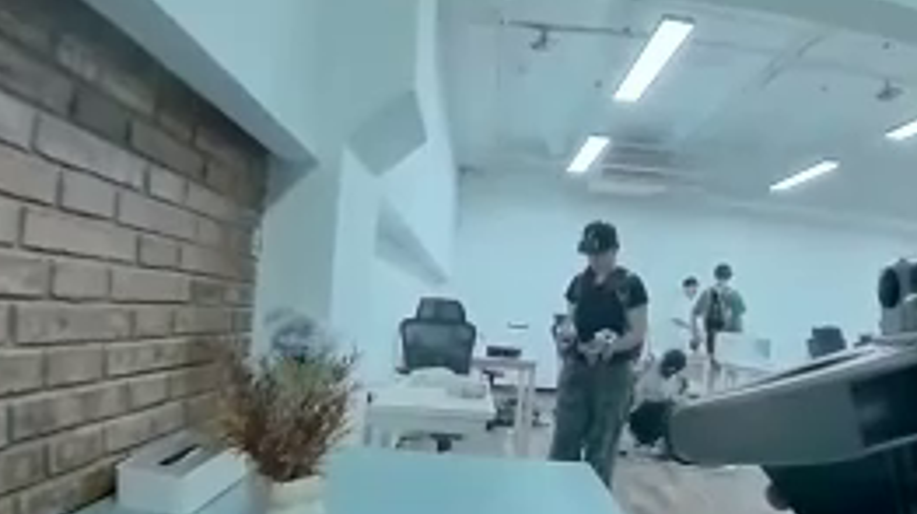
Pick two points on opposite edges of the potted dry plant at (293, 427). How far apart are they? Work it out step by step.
Physical size ~ 15.6 cm
Endpoints: (223, 408), (338, 440)
Size in pixels = sqrt((338 - 223)**2 + (440 - 408)**2) = 119 px
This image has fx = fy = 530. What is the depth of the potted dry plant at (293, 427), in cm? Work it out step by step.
Depth = focal length * physical size / size in pixels = 530 * 15.6 / 119 = 69.5 cm
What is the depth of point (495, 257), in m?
4.703
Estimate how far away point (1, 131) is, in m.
0.478
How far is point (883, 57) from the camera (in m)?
2.979
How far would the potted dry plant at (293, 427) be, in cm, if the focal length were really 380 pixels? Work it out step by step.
Depth = focal length * physical size / size in pixels = 380 * 15.6 / 119 = 49.8 cm
